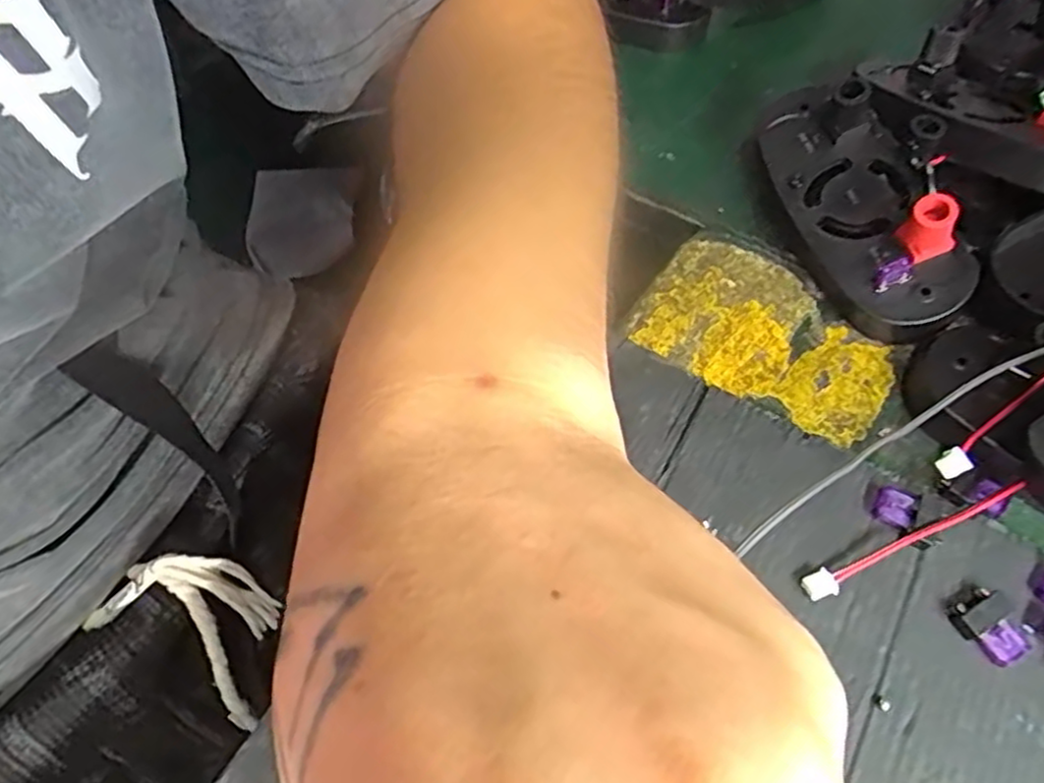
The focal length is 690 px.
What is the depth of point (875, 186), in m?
0.25
